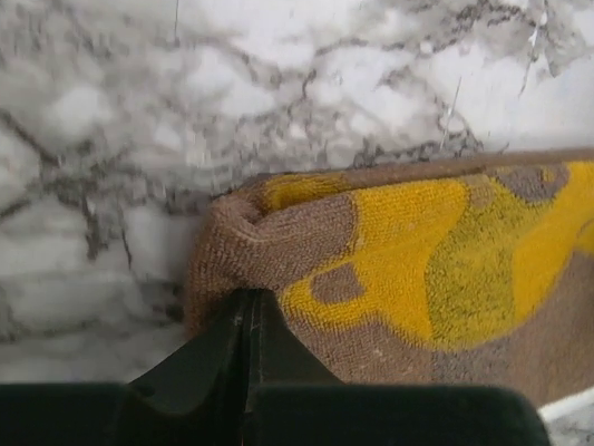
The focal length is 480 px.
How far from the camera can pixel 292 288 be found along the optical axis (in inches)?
5.87

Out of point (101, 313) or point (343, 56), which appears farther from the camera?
point (343, 56)

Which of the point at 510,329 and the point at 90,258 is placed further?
the point at 510,329

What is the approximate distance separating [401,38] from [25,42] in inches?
4.60

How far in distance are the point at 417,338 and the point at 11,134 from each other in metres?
0.149

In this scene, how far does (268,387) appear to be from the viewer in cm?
3.4

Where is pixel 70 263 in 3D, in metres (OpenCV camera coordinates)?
(-0.060, 0.011, 0.124)

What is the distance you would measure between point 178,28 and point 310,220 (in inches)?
2.49

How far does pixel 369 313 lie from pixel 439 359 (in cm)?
4.3

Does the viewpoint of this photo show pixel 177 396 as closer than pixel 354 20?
Yes

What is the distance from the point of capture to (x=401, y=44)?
16.9 cm

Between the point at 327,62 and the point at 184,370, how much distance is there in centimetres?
10.9

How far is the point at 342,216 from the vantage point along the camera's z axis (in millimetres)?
146

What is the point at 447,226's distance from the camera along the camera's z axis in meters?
0.176

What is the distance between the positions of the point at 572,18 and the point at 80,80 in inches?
7.99

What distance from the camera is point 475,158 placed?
194 mm

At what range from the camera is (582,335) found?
24.0 cm

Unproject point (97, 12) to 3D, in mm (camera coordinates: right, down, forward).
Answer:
(-49, -52, 118)

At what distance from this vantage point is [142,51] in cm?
12.5

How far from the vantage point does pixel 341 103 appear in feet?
0.525

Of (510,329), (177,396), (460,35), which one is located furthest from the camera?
(510,329)

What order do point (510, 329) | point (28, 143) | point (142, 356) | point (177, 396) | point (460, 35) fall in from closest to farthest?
1. point (177, 396)
2. point (28, 143)
3. point (142, 356)
4. point (460, 35)
5. point (510, 329)

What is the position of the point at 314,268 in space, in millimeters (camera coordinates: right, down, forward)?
(5, 14, 150)
